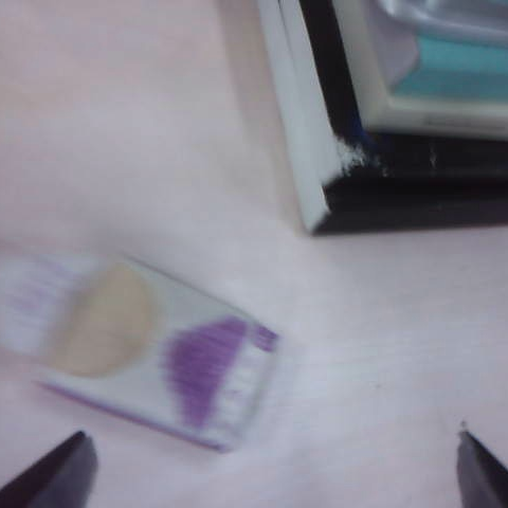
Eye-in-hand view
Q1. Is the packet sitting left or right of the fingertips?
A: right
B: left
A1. B

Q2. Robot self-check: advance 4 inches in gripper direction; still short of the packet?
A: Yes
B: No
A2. B

